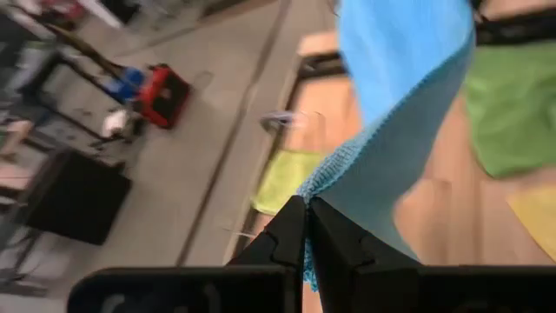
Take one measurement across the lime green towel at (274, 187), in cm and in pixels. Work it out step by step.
Actual size ≈ 16.0 cm
Edges: (257, 210), (302, 152)
Size in the image = √((302 − 257)² + (210 − 152)²) = 73 px
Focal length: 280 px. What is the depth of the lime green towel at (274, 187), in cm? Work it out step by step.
Distance from the camera = focal length × actual size / size in the image = 280 × 16.0 / 73 = 61.4 cm
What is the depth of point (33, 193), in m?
2.019
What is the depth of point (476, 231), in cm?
40.8
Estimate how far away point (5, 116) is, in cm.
240.2
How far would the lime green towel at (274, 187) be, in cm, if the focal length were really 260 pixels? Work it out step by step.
Distance from the camera = focal length × actual size / size in the image = 260 × 16.0 / 73 = 57.0 cm
